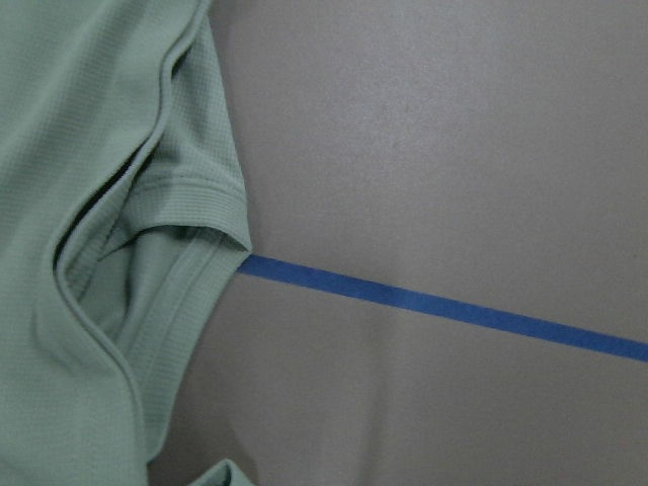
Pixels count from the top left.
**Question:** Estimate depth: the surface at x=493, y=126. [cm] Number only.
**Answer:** 25.7

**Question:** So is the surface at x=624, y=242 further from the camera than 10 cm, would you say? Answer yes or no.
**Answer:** Yes.

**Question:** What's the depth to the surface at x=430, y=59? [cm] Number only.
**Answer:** 25.6

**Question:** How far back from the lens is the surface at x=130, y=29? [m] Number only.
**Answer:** 0.222

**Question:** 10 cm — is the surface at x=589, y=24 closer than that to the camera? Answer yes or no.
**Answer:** No.

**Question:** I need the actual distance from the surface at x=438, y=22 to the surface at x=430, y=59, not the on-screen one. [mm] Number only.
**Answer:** 23

